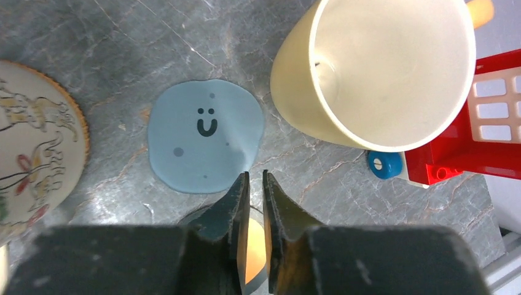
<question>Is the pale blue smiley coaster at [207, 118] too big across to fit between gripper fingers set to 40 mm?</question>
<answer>Yes.</answer>
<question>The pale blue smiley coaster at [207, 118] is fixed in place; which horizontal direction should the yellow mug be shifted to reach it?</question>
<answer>left</answer>
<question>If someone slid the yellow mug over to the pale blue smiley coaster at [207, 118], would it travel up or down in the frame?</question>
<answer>down</answer>
